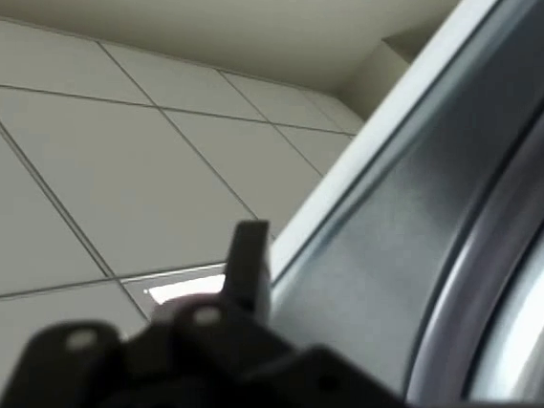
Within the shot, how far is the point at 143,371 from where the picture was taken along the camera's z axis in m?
0.11

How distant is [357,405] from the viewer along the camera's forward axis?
8.9cm

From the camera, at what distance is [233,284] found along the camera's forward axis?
0.13 m

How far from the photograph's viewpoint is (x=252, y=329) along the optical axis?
11.5cm
